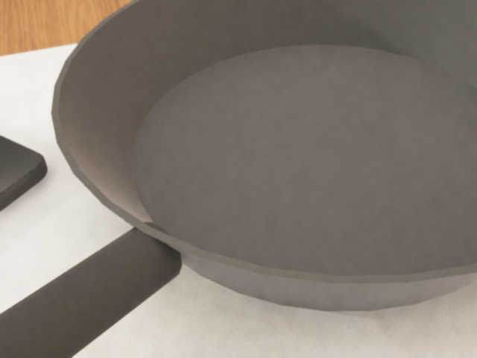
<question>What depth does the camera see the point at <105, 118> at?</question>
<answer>Around 29.0 centimetres</answer>
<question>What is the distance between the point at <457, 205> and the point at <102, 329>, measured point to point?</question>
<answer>Around 15.8 centimetres</answer>
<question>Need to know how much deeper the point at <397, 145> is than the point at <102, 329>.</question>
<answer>Around 11.2 centimetres</answer>
